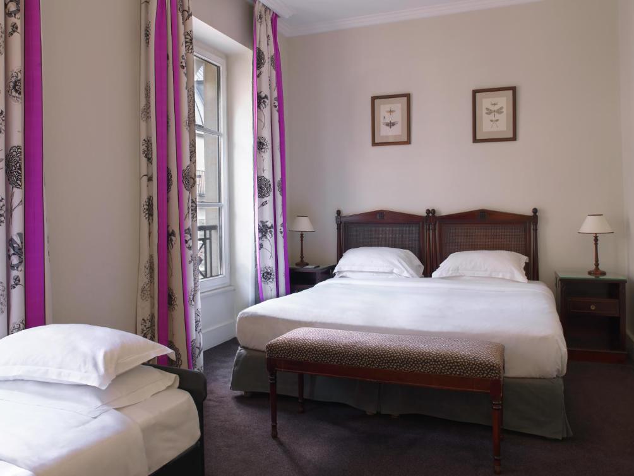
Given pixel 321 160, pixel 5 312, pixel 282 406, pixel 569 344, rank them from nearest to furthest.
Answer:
pixel 5 312 < pixel 282 406 < pixel 569 344 < pixel 321 160

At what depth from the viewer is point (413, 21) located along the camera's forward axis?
15.0 feet

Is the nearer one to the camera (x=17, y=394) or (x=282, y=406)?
(x=17, y=394)

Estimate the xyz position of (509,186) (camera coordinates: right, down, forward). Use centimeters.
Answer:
(166, -45, 432)

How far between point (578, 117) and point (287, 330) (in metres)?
3.07

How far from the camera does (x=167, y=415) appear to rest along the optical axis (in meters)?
1.61

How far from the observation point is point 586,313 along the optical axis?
3690 mm

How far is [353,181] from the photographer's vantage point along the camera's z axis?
482 centimetres

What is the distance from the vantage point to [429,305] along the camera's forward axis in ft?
10.1

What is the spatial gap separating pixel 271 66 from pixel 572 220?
2.86m

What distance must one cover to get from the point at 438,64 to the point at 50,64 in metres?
3.23

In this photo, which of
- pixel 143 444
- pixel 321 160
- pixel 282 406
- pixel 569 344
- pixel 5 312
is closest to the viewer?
pixel 143 444

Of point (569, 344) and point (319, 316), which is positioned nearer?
point (319, 316)

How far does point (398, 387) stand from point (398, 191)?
2427mm

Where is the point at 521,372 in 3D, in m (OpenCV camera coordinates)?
(0.97, 0.64, 2.37)

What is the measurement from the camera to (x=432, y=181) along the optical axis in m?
4.55

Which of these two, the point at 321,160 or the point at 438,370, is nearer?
the point at 438,370

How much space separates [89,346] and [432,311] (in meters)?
1.90

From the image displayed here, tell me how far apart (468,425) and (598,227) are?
2.12m

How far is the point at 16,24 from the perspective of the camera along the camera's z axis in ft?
6.80

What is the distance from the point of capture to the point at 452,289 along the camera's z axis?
12.0ft

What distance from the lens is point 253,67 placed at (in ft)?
13.7

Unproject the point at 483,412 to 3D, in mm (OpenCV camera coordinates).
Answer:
(804, 842, 2422)
